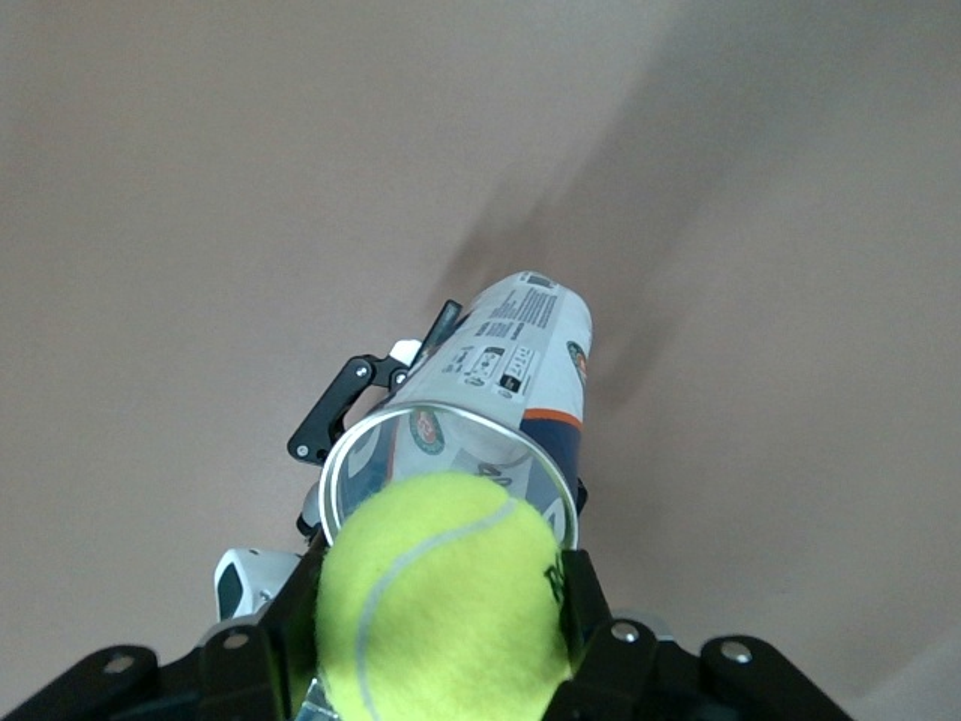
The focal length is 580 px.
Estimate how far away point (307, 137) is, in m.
0.362
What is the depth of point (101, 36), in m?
0.357
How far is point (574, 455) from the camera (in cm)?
18.7
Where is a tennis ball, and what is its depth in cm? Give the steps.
Position in the image: (442, 589)
Edges: (319, 596), (562, 596)
Size in the image = 562 − 319 = 243 px
True size ≈ 5.6 cm
Distance = focal length × true size ÷ size in the image = 580 × 5.6 ÷ 243 = 13.4 cm
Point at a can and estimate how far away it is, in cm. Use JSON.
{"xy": [488, 404], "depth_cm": 17.2}
